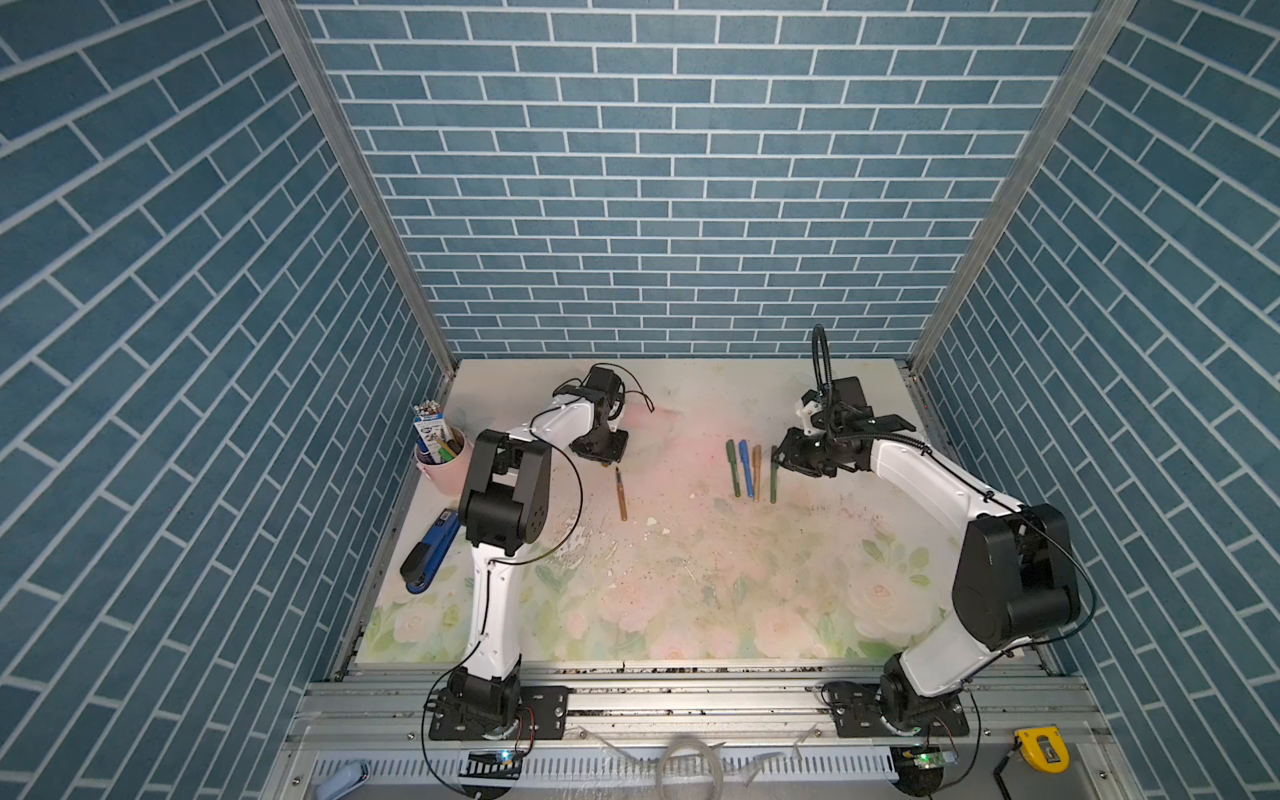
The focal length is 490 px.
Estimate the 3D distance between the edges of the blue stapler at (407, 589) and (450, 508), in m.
0.154
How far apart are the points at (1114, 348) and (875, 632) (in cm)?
57.1
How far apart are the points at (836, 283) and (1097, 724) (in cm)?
88.1
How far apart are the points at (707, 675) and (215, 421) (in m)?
0.790
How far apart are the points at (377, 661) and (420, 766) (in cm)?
18.4
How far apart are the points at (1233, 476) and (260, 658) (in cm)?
126.3
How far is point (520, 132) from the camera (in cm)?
85.1
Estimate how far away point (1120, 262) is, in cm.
71.7
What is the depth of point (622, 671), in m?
0.816
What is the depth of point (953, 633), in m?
0.556
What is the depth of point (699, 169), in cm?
90.3
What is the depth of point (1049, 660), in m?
0.853
